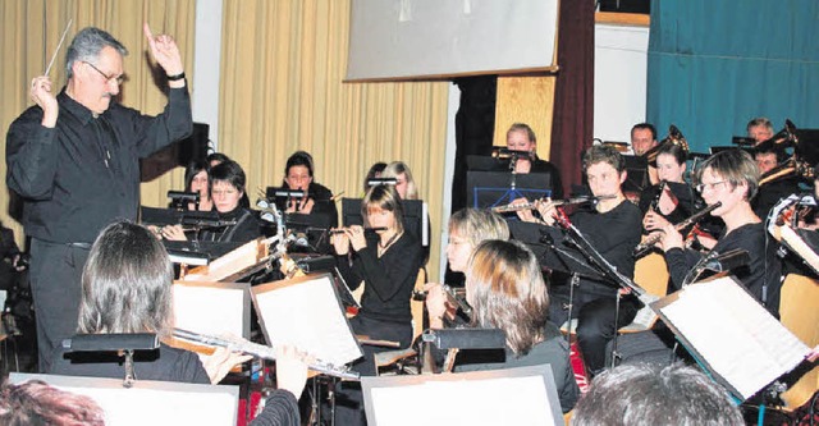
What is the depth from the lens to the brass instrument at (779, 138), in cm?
658.6
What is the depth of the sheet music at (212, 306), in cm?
323.6
